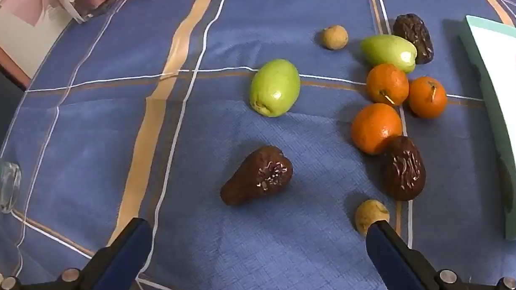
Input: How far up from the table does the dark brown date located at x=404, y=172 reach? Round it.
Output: 3 cm
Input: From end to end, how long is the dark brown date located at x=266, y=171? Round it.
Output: 5 cm
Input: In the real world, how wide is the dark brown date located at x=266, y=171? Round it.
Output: 3 cm
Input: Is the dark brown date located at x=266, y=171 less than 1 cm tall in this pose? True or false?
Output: False
